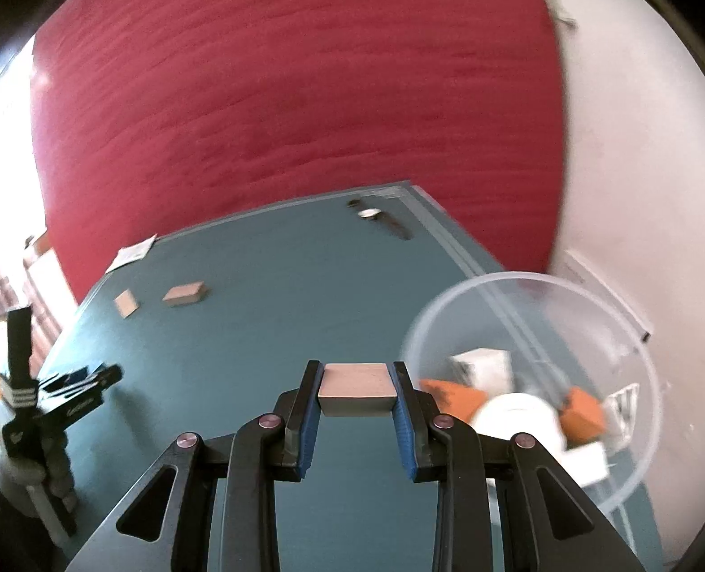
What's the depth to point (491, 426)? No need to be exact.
5 in from the camera.
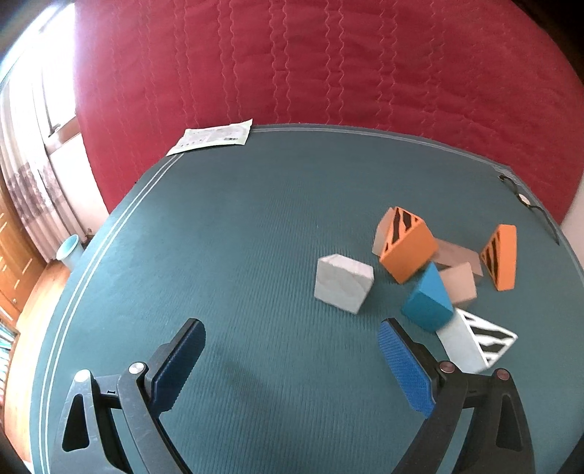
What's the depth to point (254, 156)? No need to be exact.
11 in from the camera.
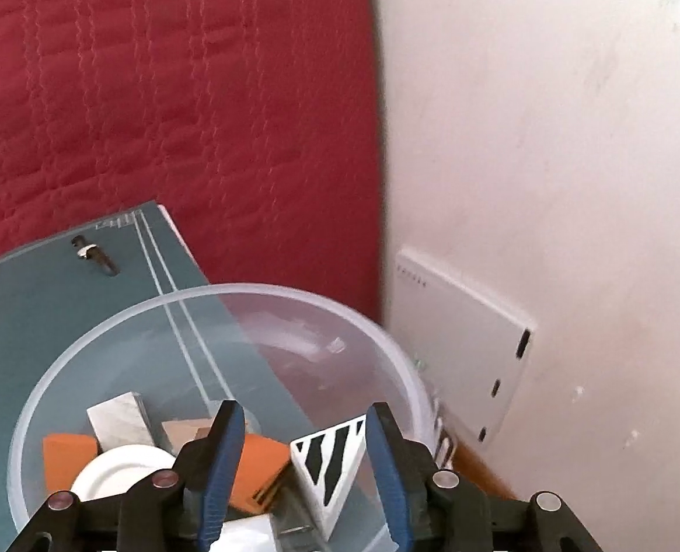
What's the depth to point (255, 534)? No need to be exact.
4 in from the camera.
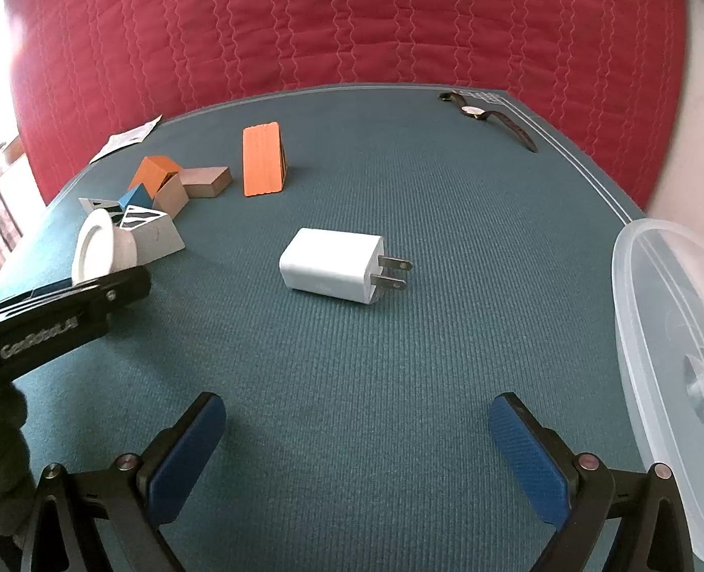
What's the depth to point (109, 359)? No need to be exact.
5 in from the camera.
